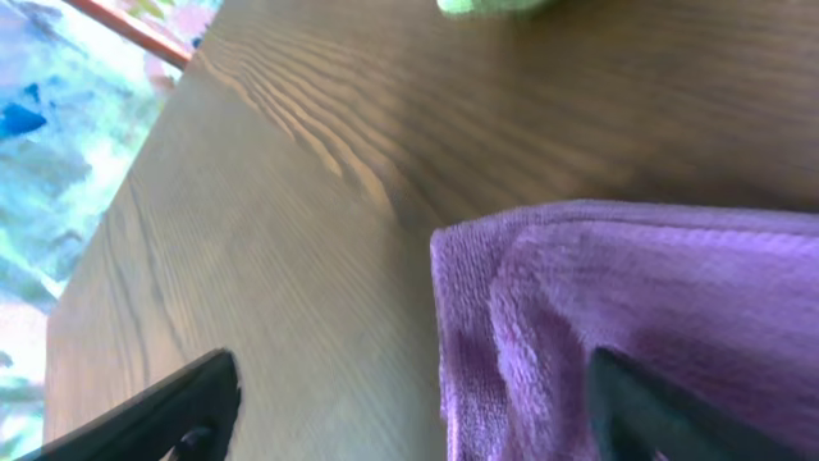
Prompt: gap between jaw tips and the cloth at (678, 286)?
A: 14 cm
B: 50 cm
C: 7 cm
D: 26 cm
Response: C

